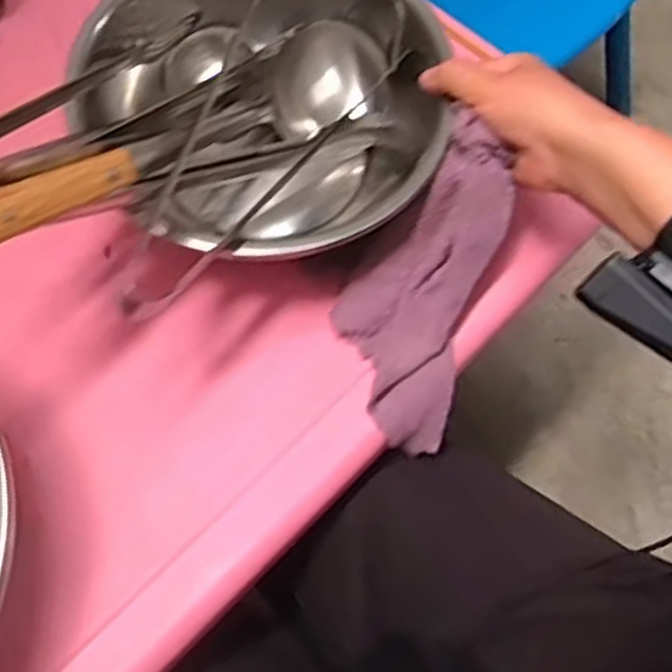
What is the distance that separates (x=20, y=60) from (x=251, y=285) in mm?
271

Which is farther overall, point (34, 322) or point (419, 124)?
point (419, 124)

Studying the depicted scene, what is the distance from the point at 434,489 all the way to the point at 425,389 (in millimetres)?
71

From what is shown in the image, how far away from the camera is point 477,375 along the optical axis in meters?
1.094

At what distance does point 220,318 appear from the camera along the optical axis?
56.0 centimetres

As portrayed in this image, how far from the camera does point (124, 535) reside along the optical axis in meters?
0.514

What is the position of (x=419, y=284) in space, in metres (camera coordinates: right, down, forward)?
(0.052, -0.036, 0.537)

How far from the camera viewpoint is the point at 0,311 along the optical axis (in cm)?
54.7

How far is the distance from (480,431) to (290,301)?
571 mm

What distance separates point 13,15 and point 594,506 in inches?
33.42

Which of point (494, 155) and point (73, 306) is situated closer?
point (494, 155)

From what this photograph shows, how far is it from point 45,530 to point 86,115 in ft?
0.857

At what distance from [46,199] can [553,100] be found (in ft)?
0.919

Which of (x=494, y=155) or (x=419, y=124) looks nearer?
(x=494, y=155)

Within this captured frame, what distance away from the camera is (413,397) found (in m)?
0.549

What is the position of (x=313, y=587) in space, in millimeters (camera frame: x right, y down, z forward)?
(-18, 171, 606)

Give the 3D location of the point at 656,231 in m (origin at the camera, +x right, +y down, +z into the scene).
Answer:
(0.169, -0.058, 0.450)

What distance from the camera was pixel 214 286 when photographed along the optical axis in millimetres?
566

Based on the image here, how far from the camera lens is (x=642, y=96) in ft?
4.244

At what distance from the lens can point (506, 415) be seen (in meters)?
1.085

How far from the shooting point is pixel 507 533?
1.909 ft
